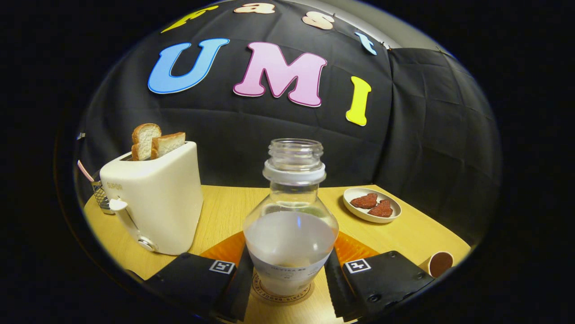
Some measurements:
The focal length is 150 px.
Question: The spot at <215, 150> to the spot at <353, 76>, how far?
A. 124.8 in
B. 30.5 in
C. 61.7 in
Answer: B. 30.5 in

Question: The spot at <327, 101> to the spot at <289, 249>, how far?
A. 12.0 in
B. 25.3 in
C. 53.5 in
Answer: B. 25.3 in

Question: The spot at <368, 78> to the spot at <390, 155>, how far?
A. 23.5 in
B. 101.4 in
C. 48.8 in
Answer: A. 23.5 in

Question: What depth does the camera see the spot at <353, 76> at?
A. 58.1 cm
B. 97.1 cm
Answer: A. 58.1 cm

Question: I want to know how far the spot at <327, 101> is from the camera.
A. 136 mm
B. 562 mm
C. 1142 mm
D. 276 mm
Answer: B. 562 mm

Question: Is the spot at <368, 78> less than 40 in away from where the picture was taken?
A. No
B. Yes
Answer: B. Yes

